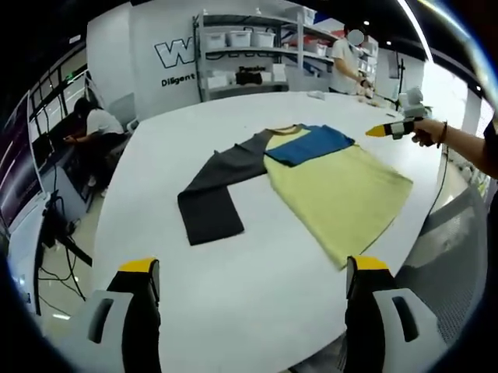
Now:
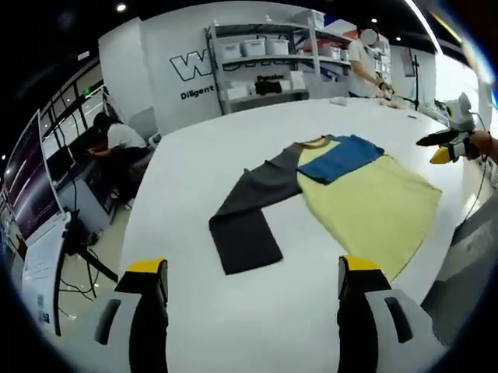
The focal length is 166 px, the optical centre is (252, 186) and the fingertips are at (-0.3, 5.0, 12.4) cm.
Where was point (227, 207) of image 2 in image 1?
[196, 184]
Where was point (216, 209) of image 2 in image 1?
[186, 186]
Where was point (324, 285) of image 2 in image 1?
[288, 261]
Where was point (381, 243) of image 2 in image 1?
[345, 224]
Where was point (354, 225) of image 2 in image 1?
[317, 205]
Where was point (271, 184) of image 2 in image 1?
[239, 165]
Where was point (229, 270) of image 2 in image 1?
[193, 240]
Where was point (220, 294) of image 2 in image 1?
[185, 264]
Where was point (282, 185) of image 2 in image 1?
[248, 166]
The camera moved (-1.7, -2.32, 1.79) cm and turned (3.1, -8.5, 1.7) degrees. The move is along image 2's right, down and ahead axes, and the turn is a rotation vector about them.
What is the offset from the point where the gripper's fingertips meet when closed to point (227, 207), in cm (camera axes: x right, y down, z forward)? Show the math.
Same point in image 1: (196, 184)
Lens distortion: small
Corrected for the turn = (196, 184) rotated by (-3.1, 8.5, -1.7) degrees = (222, 194)
Shift in y = 194 - 207 = -13 px
Pixels from centre = 194 - 186 = 8 px
Depth = (focal length × move down - pixels from centre × move ahead) / shift = (166 × (-2.32) - 8 × 1.79) / (-13) = (-385.12 - 14.32) / (-13) = -399.44 / (-13) = 30.7 cm
Right of the camera = (x - centre x) × depth / focal length = (227 - 252) × 30.7 / 166 = -4.6 cm
Down from the camera = (y - centre y) × depth / focal length = (207 - 186) × 30.7 / 166 = 3.9 cm
Offset = (right, down, depth) - fingertips = (-4.6, 3.9, 30.7) - (-0.3, 5.0, 12.4) = (-4.3, -1.1, 18.3) cm
Between the fingers? no
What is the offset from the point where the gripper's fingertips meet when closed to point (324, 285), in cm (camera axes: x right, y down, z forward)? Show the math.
Same point in image 1: (288, 261)
Lens distortion: too large to triangulate
Estimated depth ≈ 17.4 cm
Right of the camera ≈ 9.5 cm
Down from the camera ≈ 13.0 cm
Offset = (right, down, depth) - fingertips = (9.5, 13.0, 17.4) - (-0.3, 5.0, 12.4) = (9.8, 8.0, 5.0) cm
Between the fingers? no
